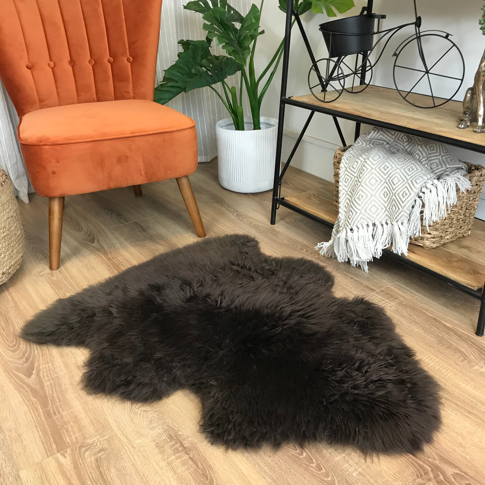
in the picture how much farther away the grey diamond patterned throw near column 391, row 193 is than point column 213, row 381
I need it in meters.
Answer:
0.28 m.
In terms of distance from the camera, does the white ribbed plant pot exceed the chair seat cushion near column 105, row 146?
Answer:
Yes.
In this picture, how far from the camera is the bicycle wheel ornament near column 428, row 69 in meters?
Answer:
2.06 m.
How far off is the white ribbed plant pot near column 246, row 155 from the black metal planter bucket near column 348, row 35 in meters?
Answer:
0.70 m.
